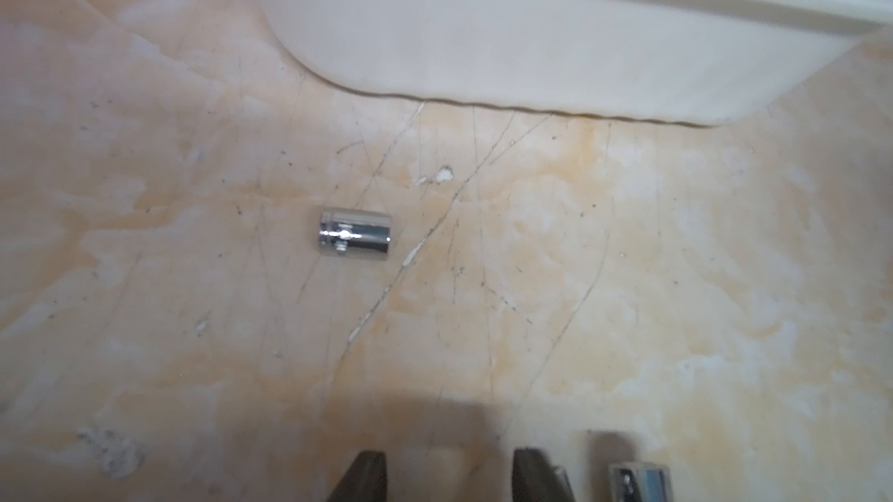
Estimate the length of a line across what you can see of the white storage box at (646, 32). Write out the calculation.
Physical size ≈ 18.8 cm
Opposite edges: (273, 32), (874, 32)
Size in pixels = 874 - 273 = 601 px
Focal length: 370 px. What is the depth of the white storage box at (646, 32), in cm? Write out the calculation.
Depth = focal length * physical size / size in pixels = 370 * 18.8 / 601 = 11.6 cm
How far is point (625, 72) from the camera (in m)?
0.122
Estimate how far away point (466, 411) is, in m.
0.110
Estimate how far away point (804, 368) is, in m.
0.139
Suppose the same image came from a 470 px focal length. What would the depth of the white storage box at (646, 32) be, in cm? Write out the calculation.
Depth = focal length * physical size / size in pixels = 470 * 18.8 / 601 = 14.7 cm
